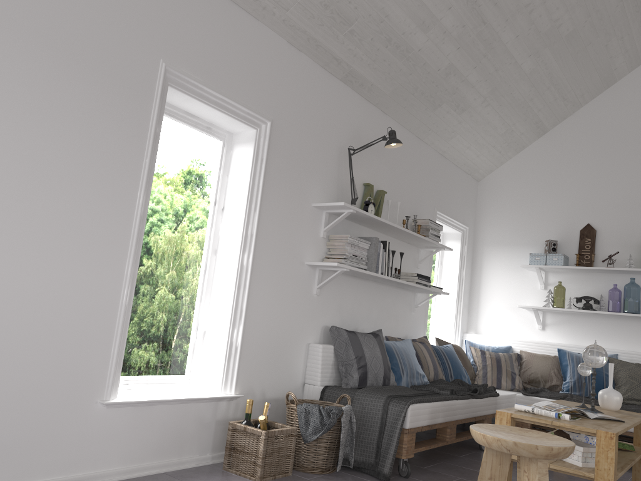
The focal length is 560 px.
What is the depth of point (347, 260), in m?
4.05
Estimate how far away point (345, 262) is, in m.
4.02
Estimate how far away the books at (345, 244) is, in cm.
407.2
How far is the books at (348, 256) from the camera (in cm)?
405.4
